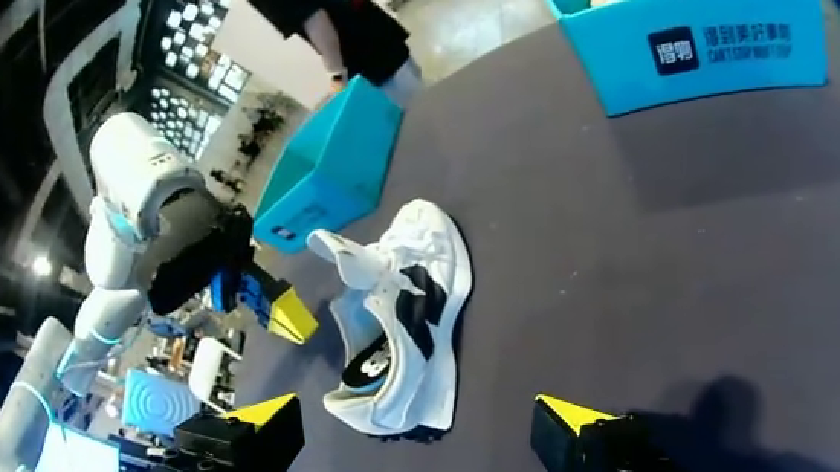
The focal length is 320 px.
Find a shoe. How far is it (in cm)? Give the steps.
Pixel: (408, 281)
Edges: (386, 231), (408, 436)
Apparent size = sqrt((408 - 386)^2 + (436 - 231)^2) = 206 px
Actual size ≈ 21.6 cm
Distance from the camera = focal length * actual size / apparent size = 320 * 21.6 / 206 = 33.6 cm
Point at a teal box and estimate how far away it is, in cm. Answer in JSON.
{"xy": [327, 179], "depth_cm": 50.2}
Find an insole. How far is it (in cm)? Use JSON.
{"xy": [364, 373], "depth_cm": 30.1}
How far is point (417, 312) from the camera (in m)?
0.311
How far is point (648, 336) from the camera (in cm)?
20.9
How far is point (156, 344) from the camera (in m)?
4.188
